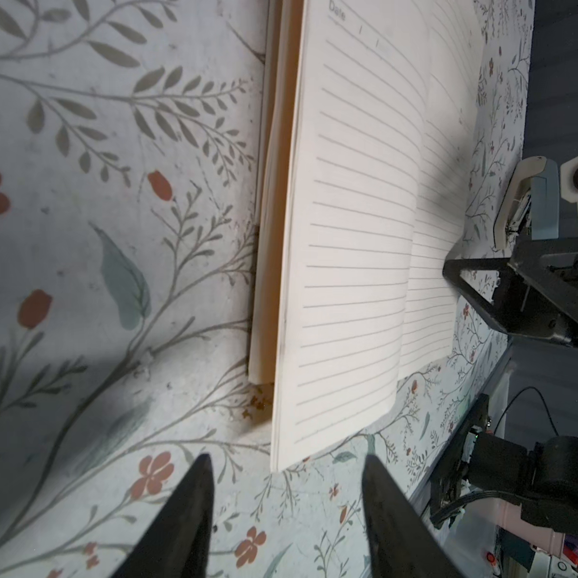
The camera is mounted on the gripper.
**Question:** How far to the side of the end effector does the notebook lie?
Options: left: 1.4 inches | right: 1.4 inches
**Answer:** right: 1.4 inches

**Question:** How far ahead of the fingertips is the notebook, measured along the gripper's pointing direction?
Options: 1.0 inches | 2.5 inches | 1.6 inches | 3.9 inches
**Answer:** 3.9 inches

